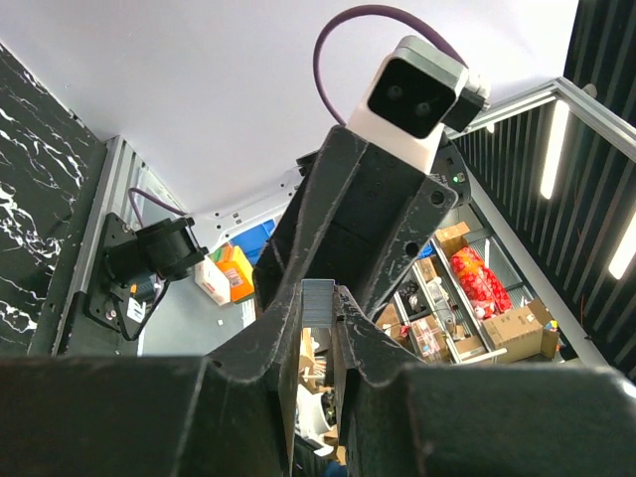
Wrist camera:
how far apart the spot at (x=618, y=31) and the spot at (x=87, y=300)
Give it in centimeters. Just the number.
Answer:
318
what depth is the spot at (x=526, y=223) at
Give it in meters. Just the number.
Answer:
4.04
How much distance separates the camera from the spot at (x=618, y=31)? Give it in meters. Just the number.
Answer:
2.39
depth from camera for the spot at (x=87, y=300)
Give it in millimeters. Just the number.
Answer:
515
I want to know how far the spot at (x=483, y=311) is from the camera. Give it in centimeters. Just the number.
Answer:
365
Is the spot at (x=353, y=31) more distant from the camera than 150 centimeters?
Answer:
no
